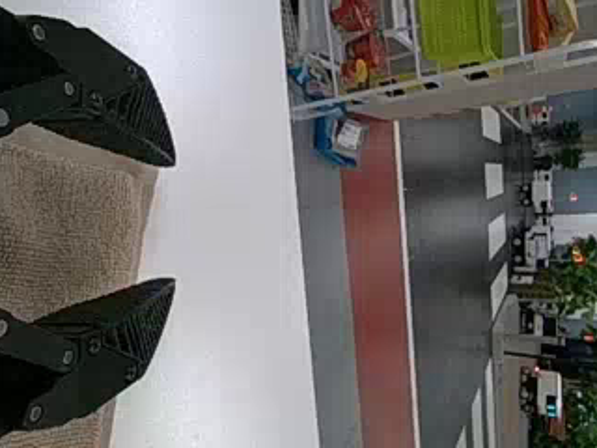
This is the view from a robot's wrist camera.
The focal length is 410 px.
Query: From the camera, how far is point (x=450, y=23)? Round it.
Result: roughly 1.1 m
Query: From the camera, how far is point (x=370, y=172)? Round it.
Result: roughly 2.5 m
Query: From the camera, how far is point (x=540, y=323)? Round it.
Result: roughly 7.7 m
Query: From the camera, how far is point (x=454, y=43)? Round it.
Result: roughly 1.1 m
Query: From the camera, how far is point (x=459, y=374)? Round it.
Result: roughly 4.2 m
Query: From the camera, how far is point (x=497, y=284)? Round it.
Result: roughly 6.4 m
